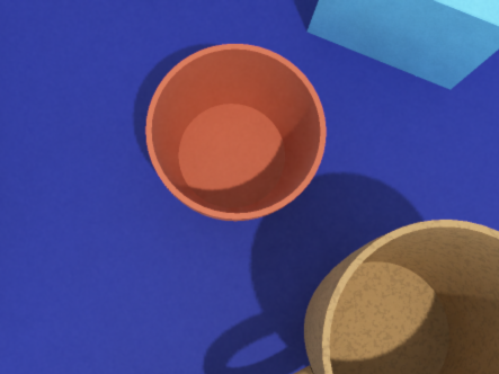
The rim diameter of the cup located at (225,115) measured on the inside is 6.6 centimeters.
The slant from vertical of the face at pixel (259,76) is 9 degrees.
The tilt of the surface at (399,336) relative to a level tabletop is 0 degrees.
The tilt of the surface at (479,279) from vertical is 5 degrees.
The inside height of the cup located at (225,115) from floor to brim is 4.5 centimeters.
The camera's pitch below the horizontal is 80 degrees.
